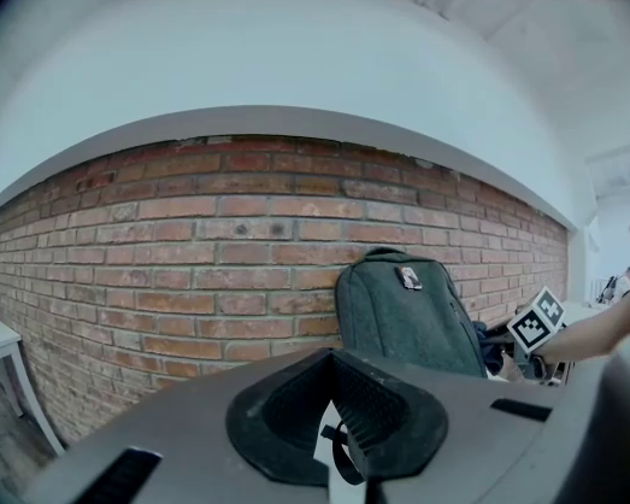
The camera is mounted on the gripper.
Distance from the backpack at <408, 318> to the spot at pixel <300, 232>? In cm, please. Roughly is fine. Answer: 30 cm.
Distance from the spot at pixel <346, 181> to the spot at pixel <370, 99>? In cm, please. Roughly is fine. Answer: 20 cm.
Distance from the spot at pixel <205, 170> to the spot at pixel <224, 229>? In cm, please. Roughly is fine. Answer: 17 cm.
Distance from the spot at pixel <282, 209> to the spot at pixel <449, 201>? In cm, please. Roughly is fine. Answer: 54 cm.
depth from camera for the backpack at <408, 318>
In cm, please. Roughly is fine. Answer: 26 cm.
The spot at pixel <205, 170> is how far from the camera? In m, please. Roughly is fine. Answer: 0.40 m.
